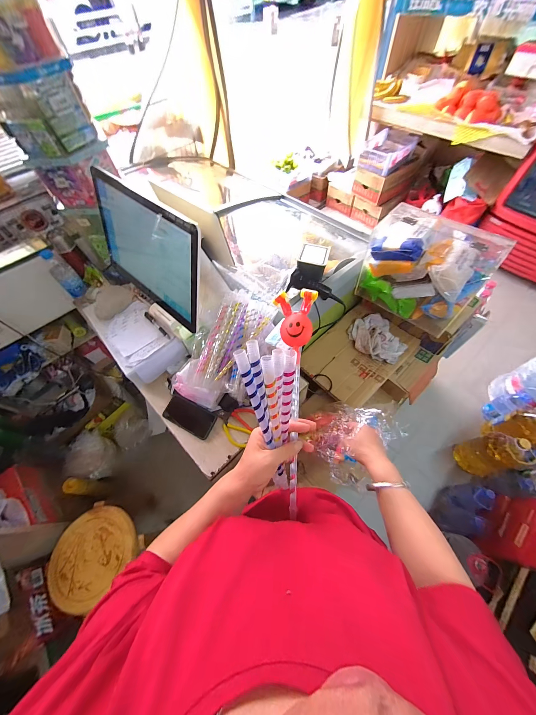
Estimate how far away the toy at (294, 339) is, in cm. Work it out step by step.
Endpoints: (312, 290), (290, 517)
True size ~ 36.7 cm
Size in the image = sqrt((312 - 290)**2 + (517 - 290)**2) = 228 px
Focal length ~ 250 px
Distance from the camera = focal length * true size / size in the image = 250 * 36.7 / 228 = 40.2 cm
